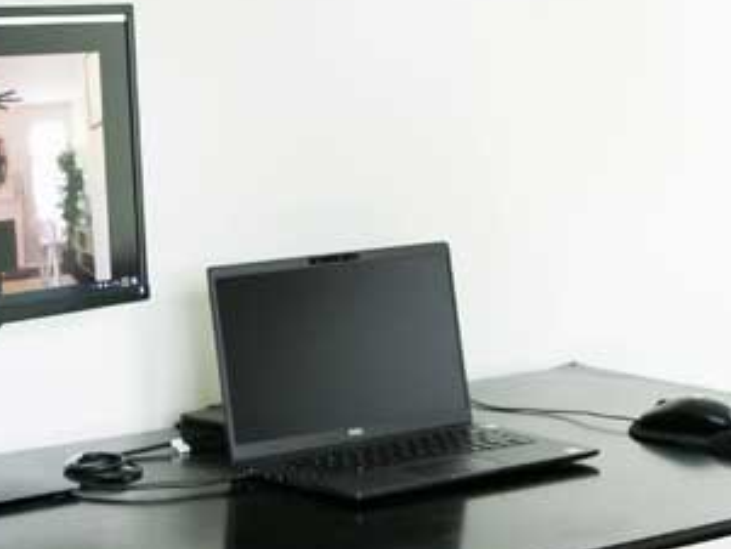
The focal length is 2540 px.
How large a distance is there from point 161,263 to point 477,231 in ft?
1.53

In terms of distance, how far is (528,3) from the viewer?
322cm

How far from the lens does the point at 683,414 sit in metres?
2.81

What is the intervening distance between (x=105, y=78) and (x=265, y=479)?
456 mm

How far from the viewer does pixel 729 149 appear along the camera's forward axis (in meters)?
3.46

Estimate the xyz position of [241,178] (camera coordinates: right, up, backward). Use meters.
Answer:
(-0.14, 0.11, -2.99)

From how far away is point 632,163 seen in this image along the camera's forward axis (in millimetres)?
3362

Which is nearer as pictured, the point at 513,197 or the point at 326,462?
the point at 326,462

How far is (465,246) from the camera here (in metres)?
3.20

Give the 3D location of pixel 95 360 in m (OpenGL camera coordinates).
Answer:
(-0.30, -0.10, -2.90)

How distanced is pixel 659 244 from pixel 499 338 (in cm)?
30

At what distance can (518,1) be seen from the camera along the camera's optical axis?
321cm

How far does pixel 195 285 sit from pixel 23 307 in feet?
1.18

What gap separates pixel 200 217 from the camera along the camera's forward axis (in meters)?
2.96

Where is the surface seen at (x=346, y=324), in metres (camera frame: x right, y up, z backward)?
(-0.02, -0.06, -2.84)

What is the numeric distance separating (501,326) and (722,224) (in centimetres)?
41

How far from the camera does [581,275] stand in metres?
3.33

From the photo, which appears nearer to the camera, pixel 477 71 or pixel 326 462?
pixel 326 462

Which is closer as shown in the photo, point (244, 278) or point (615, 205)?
point (244, 278)

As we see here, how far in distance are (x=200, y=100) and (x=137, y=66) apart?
5.2 inches

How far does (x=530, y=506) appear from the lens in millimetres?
2537
